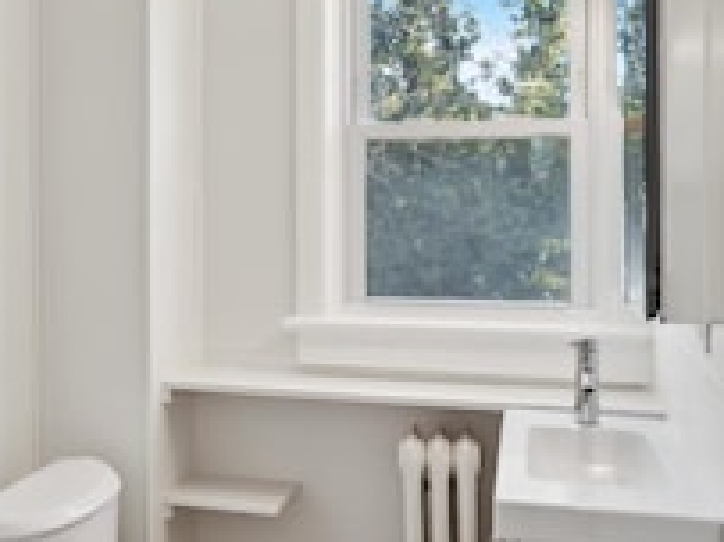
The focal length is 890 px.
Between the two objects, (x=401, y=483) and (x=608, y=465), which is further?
(x=401, y=483)

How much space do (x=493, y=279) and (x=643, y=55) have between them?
1144 mm

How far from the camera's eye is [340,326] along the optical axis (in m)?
2.64

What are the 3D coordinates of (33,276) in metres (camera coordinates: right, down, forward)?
(-0.92, 0.01, 2.42)

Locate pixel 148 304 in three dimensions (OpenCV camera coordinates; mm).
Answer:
(-591, 86, 2396)

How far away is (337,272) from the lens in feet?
8.94

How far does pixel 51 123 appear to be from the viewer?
2404mm

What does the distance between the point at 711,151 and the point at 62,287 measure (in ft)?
5.63

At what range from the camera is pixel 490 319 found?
8.76 feet

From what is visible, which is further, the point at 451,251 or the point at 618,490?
the point at 451,251

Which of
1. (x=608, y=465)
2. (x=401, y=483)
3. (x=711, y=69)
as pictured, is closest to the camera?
(x=711, y=69)

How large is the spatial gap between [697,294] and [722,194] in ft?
0.52

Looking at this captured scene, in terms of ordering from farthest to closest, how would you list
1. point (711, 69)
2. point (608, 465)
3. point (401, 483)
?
1. point (401, 483)
2. point (608, 465)
3. point (711, 69)

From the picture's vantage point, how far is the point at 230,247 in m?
2.71

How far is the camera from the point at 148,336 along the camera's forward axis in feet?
7.87

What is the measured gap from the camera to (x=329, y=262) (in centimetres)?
269

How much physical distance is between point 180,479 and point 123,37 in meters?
1.28

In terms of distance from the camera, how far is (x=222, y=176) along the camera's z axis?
2.70 m

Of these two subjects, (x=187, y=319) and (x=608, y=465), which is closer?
(x=608, y=465)

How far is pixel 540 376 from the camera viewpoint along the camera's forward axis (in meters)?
2.55

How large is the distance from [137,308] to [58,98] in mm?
626

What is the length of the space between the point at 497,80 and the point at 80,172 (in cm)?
125

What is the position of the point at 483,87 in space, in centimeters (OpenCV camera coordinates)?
(35, -56, 269)
